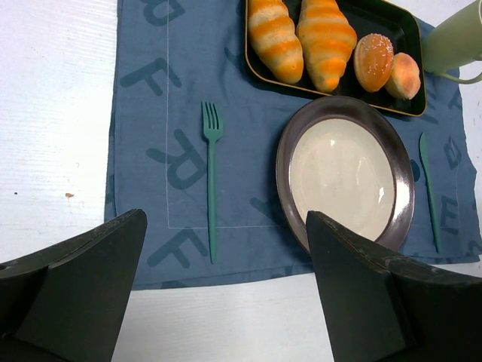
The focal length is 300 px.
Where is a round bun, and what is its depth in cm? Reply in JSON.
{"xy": [373, 50], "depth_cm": 39.8}
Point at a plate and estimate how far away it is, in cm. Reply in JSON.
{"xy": [343, 167], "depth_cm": 39.3}
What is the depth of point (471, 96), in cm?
55.4
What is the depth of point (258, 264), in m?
0.337
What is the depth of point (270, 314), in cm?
33.8
